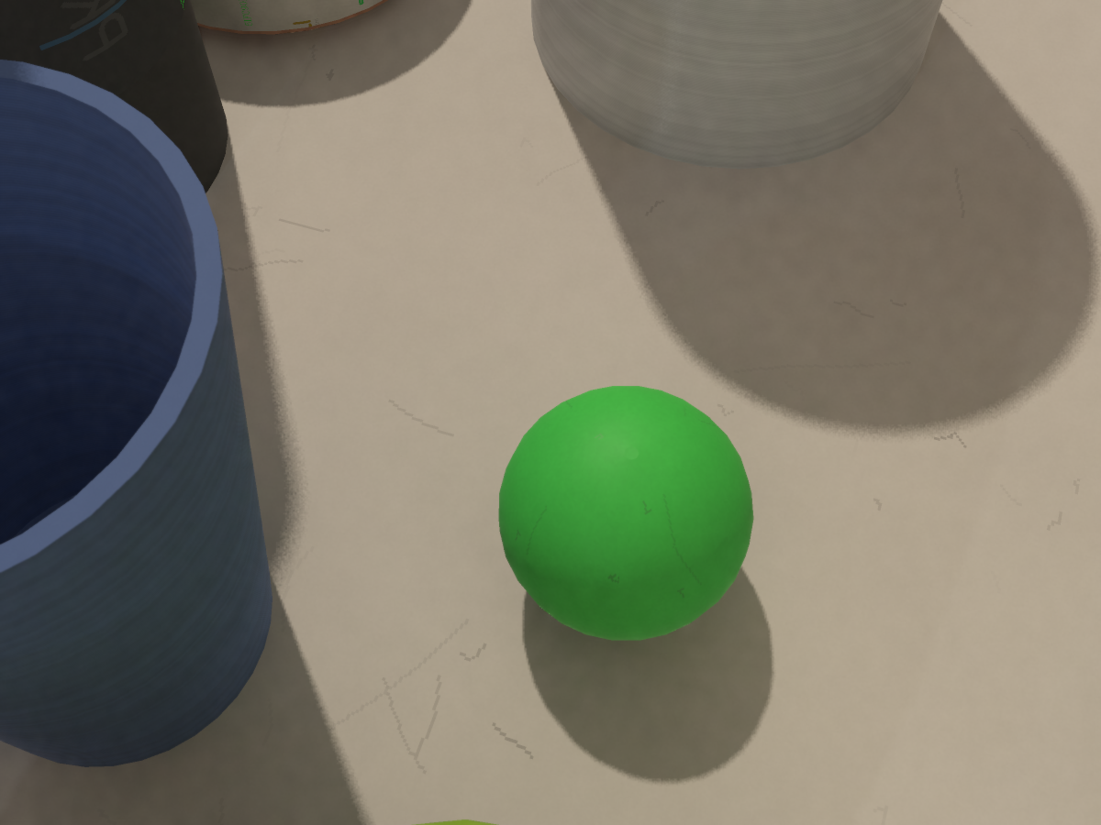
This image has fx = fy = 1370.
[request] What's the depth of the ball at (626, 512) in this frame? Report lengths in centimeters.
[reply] 21.0cm
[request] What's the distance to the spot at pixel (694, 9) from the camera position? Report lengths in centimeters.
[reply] 25.8cm
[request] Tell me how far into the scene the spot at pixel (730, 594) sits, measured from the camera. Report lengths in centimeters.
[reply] 24.7cm
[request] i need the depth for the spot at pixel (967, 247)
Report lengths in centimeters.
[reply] 28.5cm
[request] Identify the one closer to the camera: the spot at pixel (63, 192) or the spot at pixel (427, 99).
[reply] The spot at pixel (63, 192)
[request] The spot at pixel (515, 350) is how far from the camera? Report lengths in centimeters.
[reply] 27.2cm
